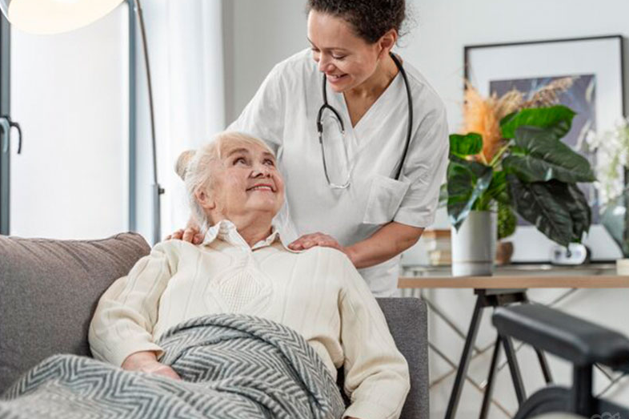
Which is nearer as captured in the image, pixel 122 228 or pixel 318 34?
pixel 318 34

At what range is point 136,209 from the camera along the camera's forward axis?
153 inches

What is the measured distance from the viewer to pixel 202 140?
12.3 ft

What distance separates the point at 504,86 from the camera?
399cm

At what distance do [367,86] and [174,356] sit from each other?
995 mm

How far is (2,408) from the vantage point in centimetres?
95

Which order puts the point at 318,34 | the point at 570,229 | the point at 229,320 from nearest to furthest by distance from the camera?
the point at 229,320 < the point at 318,34 < the point at 570,229

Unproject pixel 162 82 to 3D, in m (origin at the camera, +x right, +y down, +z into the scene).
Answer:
(-0.60, -0.50, 3.80)

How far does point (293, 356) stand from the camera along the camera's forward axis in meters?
1.60

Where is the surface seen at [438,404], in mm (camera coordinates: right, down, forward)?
(518, 810, 4003)

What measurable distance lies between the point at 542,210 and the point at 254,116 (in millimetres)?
1248

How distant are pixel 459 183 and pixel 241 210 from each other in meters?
1.33

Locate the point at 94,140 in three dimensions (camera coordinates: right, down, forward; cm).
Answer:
(-82, -26, 358)

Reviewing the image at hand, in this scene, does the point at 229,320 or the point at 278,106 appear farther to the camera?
the point at 278,106

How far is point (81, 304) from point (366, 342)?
54 centimetres

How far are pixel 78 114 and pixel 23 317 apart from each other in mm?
1940

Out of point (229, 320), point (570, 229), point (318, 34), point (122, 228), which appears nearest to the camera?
point (229, 320)

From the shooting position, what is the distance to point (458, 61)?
4.06 meters

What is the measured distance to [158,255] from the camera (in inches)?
78.0

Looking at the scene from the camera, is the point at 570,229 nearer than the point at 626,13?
Yes

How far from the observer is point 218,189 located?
6.69ft

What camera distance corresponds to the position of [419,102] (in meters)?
2.37

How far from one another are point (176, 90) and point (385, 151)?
1545mm
